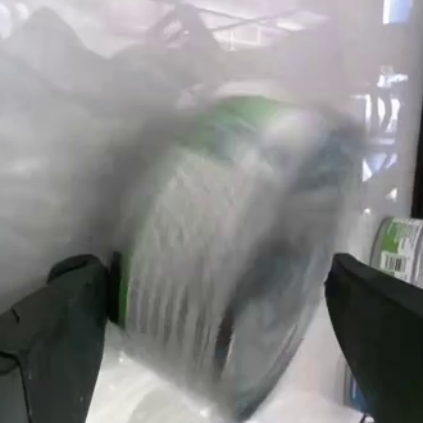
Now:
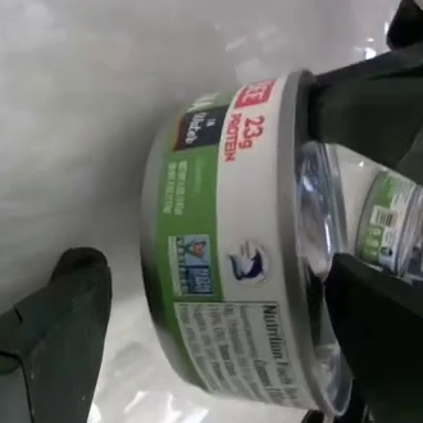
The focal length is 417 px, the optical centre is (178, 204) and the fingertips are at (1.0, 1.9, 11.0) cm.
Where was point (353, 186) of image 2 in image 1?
[359, 235]
